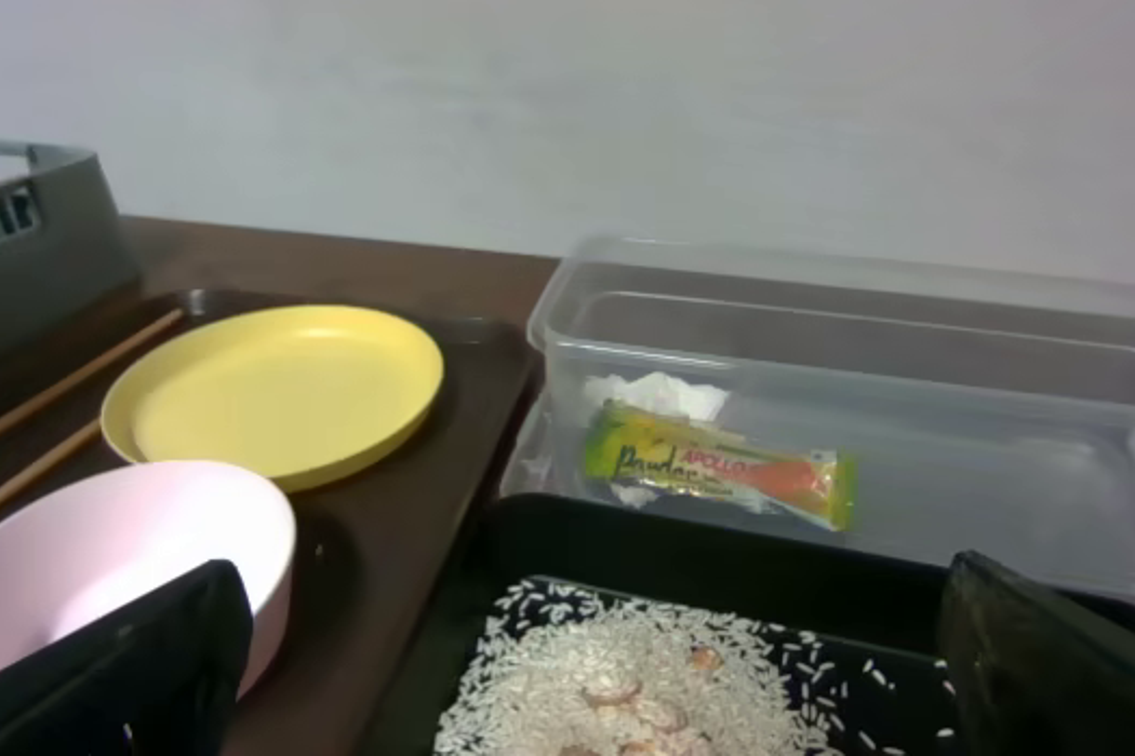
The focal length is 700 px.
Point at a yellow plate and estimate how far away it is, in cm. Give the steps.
Position in the image: (286, 392)
Opposite edges: (107, 398), (433, 398)
Size in the image = 433 − 107 = 326 px
Real size ≈ 18.0 cm
Distance = focal length × real size / size in the image = 700 × 18.0 / 326 = 38.7 cm
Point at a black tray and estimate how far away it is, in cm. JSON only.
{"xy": [861, 597], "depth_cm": 27.6}
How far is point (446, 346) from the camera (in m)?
0.477
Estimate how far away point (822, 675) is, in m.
0.269
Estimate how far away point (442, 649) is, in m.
0.268
